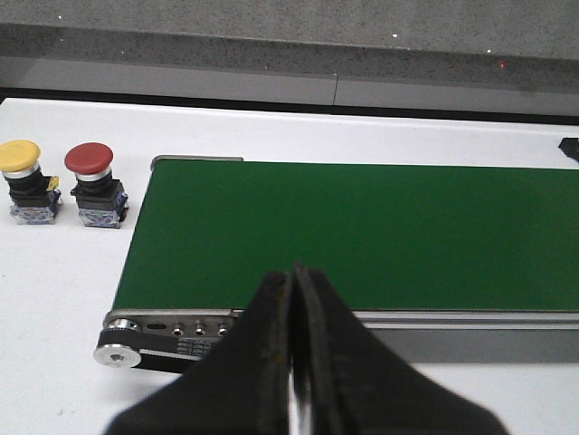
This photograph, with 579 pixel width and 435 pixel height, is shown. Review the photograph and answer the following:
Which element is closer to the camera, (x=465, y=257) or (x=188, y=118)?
(x=465, y=257)

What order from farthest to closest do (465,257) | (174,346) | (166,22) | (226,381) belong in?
(166,22)
(465,257)
(174,346)
(226,381)

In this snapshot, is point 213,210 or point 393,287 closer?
point 393,287

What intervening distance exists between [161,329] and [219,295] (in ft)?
0.14

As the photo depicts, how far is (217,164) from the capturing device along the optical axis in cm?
39.1

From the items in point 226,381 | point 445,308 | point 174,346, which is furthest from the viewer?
point 445,308

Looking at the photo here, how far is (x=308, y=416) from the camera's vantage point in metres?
0.09

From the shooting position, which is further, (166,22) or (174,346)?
(166,22)

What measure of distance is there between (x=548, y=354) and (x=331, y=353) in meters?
0.35

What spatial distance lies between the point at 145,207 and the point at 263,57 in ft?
0.85

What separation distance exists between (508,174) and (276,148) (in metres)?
0.25

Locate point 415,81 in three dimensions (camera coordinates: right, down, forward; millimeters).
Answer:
(153, -141, 543)

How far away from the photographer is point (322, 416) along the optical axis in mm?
70

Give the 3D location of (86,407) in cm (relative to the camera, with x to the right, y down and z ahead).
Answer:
(-13.8, 14.2, 30.4)

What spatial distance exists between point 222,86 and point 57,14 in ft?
0.67

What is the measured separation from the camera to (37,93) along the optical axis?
56.9cm

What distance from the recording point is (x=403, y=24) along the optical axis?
55.9cm

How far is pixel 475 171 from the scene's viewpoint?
40.6 centimetres

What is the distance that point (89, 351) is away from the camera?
0.33 metres

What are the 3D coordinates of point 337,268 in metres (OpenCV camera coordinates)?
(0.034, 0.051, 0.319)

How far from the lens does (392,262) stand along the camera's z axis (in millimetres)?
325

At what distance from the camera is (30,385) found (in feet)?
1.02

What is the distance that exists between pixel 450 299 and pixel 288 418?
261mm
